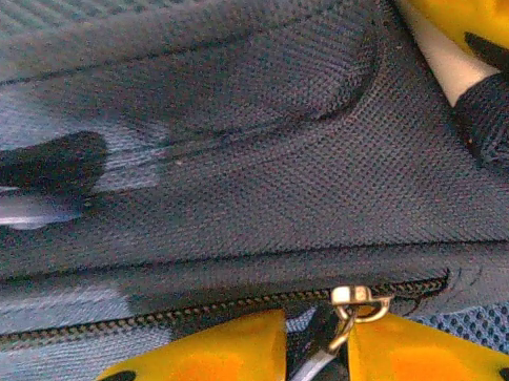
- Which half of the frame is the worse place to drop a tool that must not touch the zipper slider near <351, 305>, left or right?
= right
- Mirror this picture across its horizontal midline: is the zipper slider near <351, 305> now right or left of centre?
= right
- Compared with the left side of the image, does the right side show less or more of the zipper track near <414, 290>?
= more
